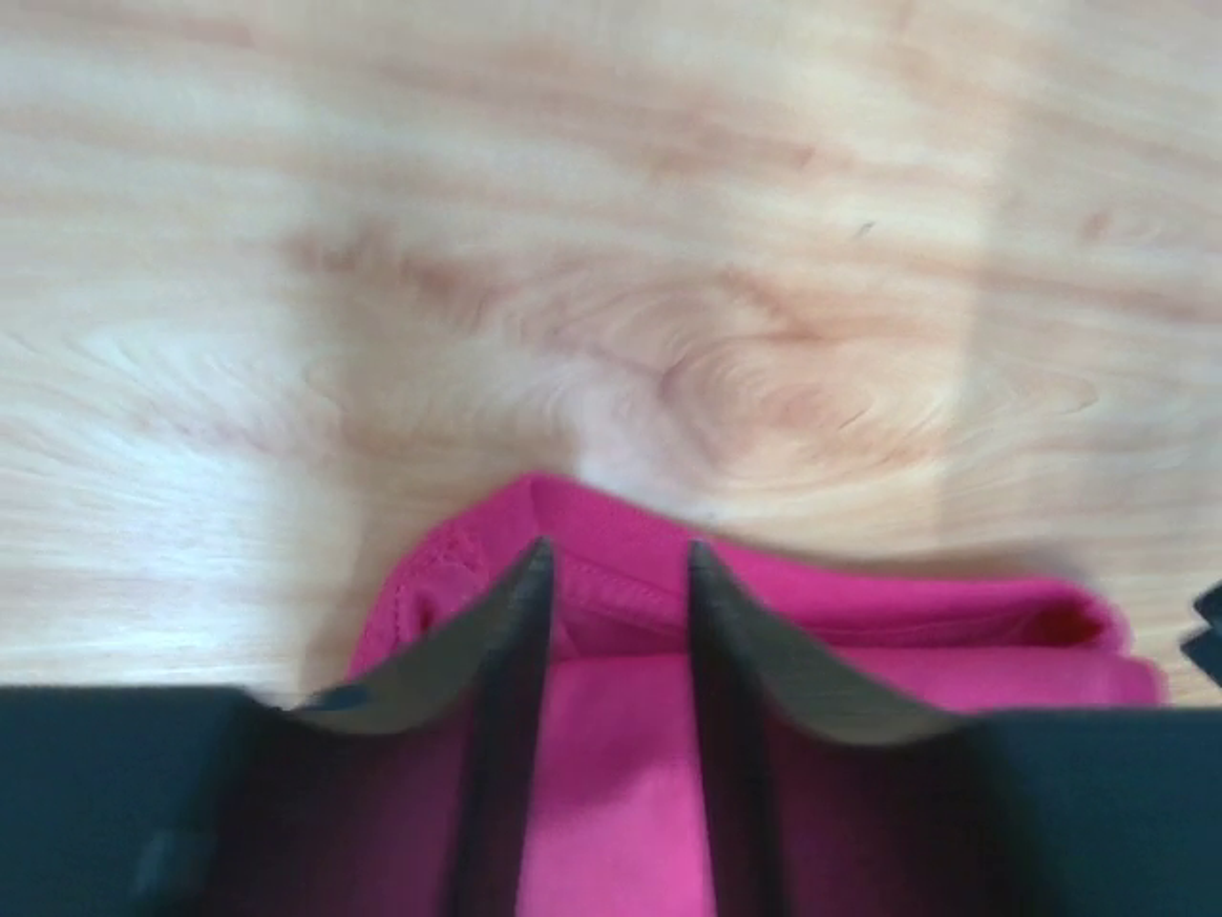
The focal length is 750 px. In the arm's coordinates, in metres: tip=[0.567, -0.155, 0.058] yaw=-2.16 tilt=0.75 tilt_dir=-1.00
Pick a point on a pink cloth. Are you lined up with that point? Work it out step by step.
Pink cloth: pixel (617, 816)
Spot straight below the gripper: (572, 525)
Gap right in the image ≈ 0.001 m
Gap up in the image ≈ -0.057 m
Image right, in the arm's axes = (cos(yaw), sin(yaw)) = (cos(-2.16), sin(-2.16)) = (-0.556, -0.831)
Image up, in the arm's axes = (-sin(yaw), cos(yaw)) = (0.831, -0.556)
Move = gap right · image right + gap up · image up = 0.001 · (-0.556, -0.831) + (-0.057) · (0.831, -0.556) = (-0.048, 0.031) m
Goal = tip + move = (0.567, -0.155) + (-0.048, 0.031) = (0.519, -0.124) m
Length of the move = √((-0.048)² + 0.031²) = 0.057 m
Lined up (within 0.02 m)? 0.057 ≥ 0.02, so no
